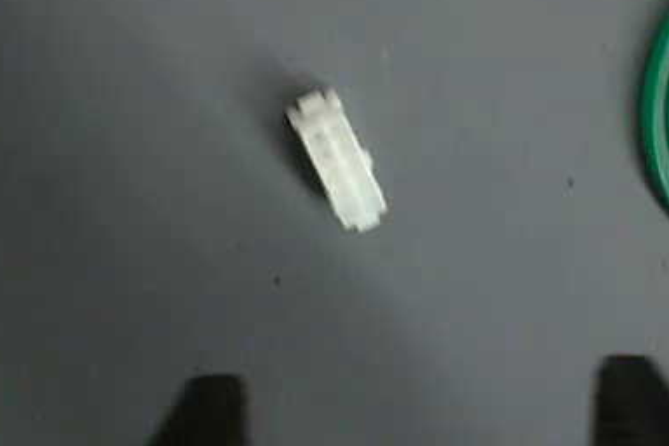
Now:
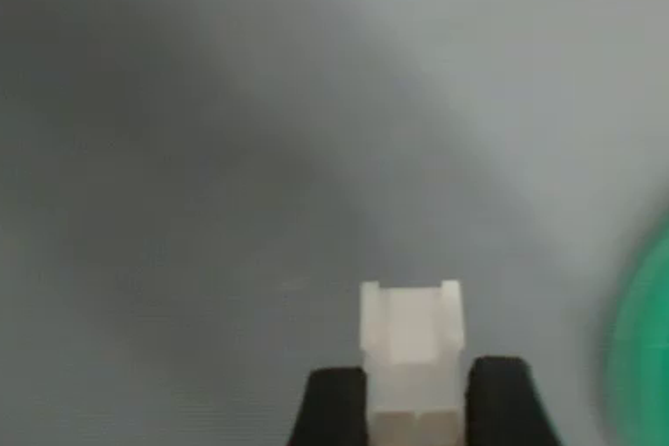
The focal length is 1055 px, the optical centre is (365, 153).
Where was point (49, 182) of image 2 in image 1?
out of view
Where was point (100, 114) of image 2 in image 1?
out of view
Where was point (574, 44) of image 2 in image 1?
out of view
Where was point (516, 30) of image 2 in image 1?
out of view
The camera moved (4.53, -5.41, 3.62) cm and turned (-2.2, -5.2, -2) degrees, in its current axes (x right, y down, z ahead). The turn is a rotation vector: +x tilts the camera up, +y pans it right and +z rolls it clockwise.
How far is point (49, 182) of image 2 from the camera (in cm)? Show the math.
Match in image 1: out of view, so can't triangulate
Estimated depth ≈ 19.2 cm
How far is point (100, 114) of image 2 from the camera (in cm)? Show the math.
Match in image 1: out of view, so can't triangulate
Estimated depth ≈ 18.8 cm
